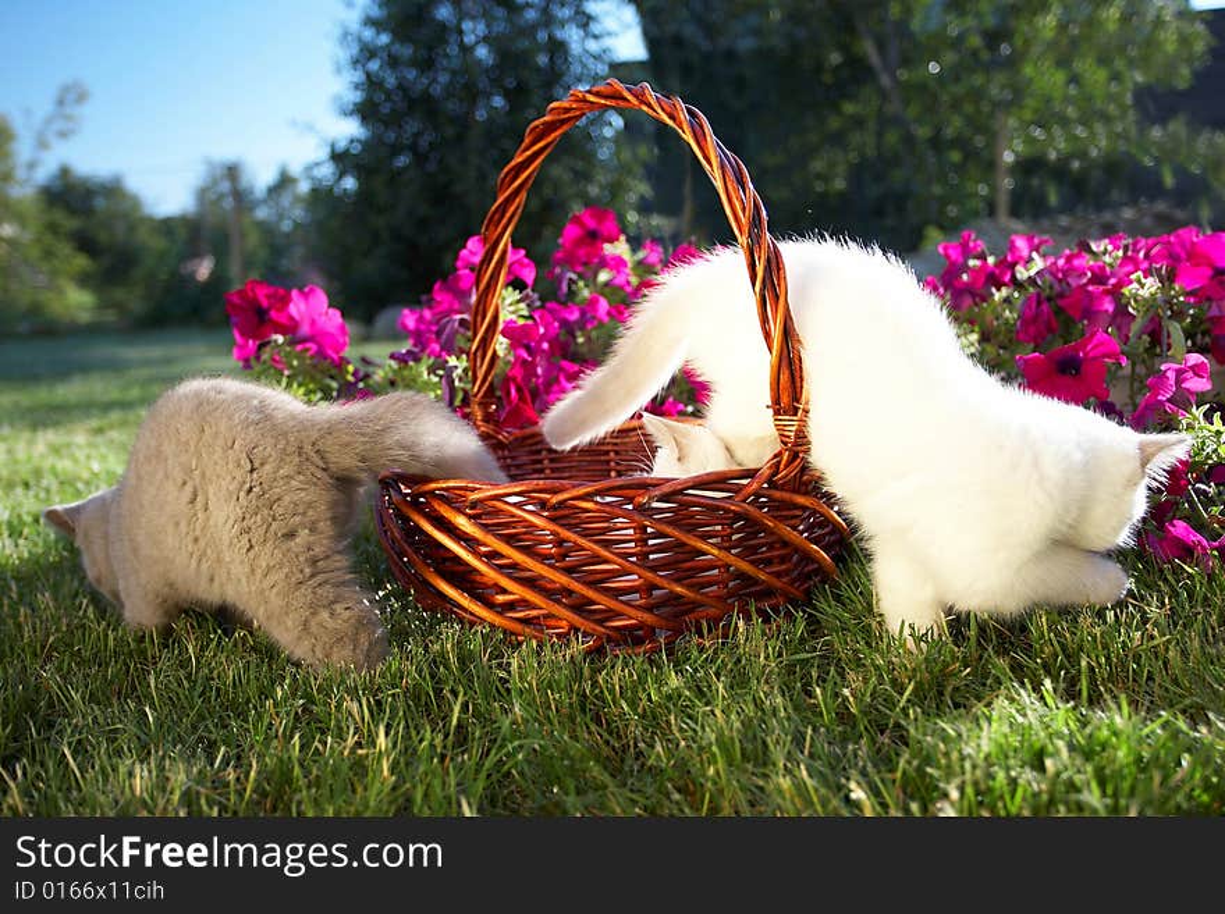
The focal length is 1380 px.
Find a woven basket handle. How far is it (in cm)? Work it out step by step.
Pixel: (734, 210)
Edge pixels: (508, 166), (801, 355)
Size in the image = √((801 − 508)² + (355 − 166)²) = 349 px
True size ≈ 20.0 cm
Distance from the camera = focal length × true size / size in the image = 1380 × 20.0 / 349 = 79.1 cm
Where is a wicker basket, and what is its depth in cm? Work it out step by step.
Pixel: (595, 490)
Edge pixels: (582, 640), (686, 106)
Size in the image = √((686 − 582)² + (640 − 106)²) = 544 px
True size ≈ 32.0 cm
Distance from the camera = focal length × true size / size in the image = 1380 × 32.0 / 544 = 81.2 cm
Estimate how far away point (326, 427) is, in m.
0.831
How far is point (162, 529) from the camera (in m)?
0.846
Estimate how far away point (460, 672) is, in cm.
80.3
